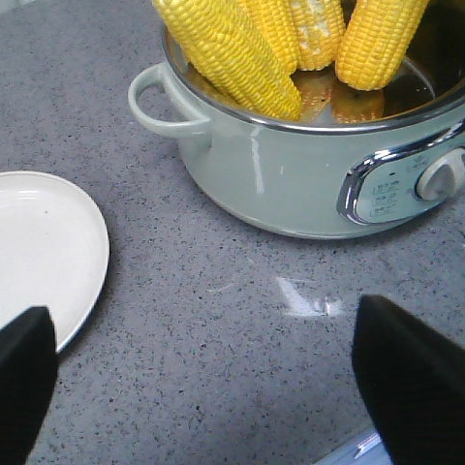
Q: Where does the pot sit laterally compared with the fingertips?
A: 7.5 cm to the right.
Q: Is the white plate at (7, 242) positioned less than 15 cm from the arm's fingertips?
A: No.
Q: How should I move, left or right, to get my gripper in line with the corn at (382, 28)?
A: Right.
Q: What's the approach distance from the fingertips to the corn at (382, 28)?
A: ~27.9 cm.
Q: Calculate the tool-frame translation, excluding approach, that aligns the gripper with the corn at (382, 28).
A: 13.6 cm to the right; 6.7 cm up.
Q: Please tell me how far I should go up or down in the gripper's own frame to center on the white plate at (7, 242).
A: 10.4 cm down.
